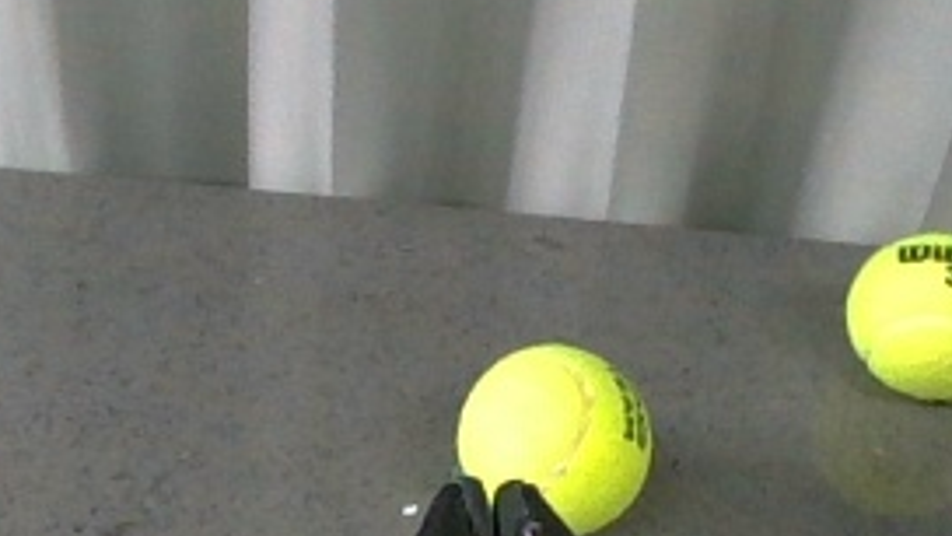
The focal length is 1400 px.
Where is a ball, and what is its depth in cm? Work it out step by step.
Position in the image: (936, 310)
Edge pixels: (938, 236), (938, 401)
Size in pixels = 401 − 236 = 165 px
Real size ≈ 6.7 cm
Distance = focal length × real size ÷ size in pixels = 1400 × 6.7 ÷ 165 = 56.8 cm
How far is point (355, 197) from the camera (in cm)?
70.0
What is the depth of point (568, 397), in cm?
47.2
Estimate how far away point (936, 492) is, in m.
0.531
